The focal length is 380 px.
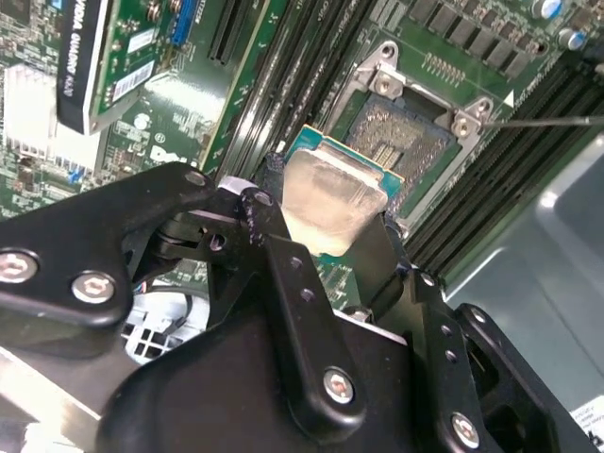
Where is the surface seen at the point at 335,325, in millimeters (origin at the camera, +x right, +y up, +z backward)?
(7, -20, -75)

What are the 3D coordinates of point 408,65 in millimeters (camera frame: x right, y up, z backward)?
(50, 73, -171)

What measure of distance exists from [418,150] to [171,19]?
0.13m

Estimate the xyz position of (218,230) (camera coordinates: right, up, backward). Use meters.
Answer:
(-0.023, -0.002, -0.103)

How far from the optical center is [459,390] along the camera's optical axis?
0.08 meters

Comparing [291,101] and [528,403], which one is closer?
[528,403]

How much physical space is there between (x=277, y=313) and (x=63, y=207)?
4.6cm

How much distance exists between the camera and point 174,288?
0.25m

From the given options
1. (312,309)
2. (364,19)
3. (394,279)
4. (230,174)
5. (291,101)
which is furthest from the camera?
(230,174)

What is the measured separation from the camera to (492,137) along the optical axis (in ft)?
0.63

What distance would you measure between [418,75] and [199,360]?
16.2 centimetres

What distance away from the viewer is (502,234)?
224 mm

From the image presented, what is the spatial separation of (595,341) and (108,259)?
189mm

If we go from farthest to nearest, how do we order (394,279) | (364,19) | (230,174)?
(230,174) > (364,19) > (394,279)

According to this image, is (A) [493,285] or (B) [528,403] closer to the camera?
(B) [528,403]

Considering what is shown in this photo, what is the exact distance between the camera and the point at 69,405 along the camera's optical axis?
54 mm

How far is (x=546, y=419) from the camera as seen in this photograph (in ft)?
0.27

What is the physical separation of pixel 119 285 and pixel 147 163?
0.16m

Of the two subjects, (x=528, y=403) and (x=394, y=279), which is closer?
(x=528, y=403)

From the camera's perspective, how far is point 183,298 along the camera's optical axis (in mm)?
283

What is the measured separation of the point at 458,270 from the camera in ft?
0.79

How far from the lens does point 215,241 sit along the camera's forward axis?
107 mm
